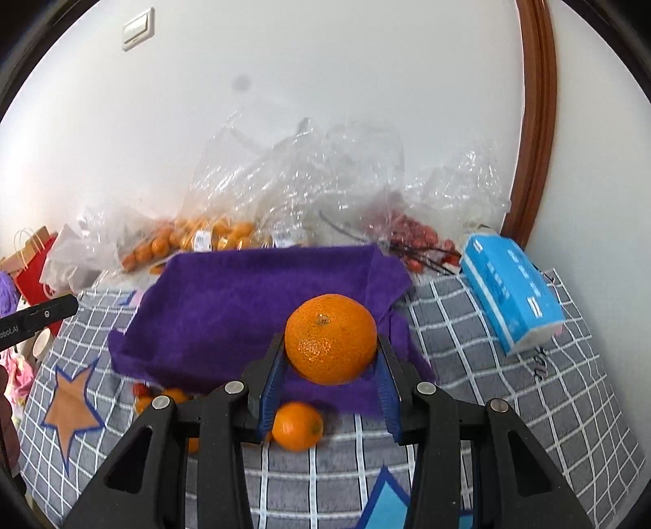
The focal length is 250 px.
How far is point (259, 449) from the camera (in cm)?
18.1
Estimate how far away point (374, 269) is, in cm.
31.9
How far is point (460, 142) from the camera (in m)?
0.383
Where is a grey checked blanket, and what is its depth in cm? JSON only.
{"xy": [322, 487], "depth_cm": 15.4}
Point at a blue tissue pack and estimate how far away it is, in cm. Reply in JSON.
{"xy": [525, 315], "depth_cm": 20.3}
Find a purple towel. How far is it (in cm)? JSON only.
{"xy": [211, 316], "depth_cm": 30.1}
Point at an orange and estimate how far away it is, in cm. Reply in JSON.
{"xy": [330, 333], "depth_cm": 9.9}
